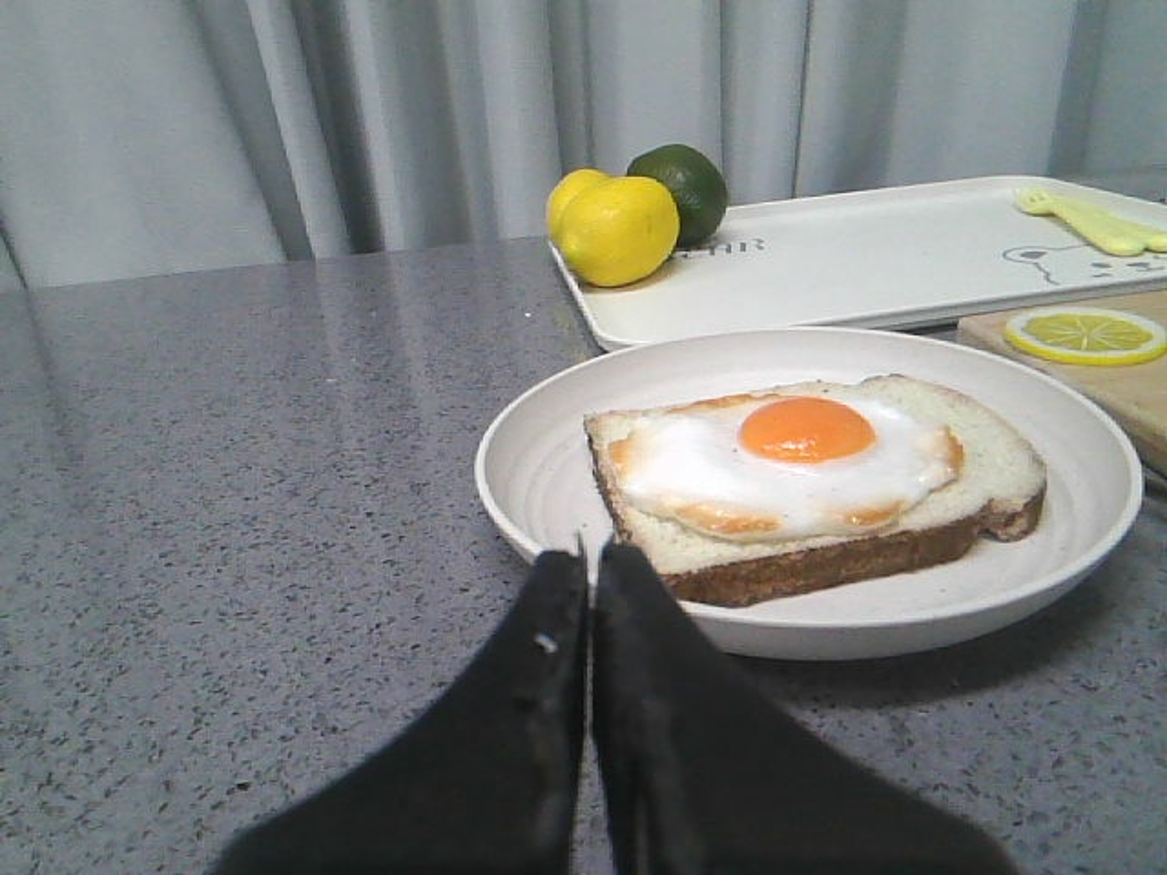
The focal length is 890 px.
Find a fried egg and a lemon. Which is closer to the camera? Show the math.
Fried egg: at (735, 465), depth ≈ 27.1 cm
Lemon: at (622, 223), depth ≈ 51.5 cm
Compare the depths: 27.1 < 51.5
Answer: fried egg
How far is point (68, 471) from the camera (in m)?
0.375
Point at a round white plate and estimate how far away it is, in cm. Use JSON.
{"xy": [533, 463], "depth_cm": 31.3}
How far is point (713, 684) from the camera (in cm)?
8.1
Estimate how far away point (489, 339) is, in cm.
48.0
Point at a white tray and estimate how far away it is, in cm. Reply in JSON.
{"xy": [934, 254], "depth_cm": 55.5}
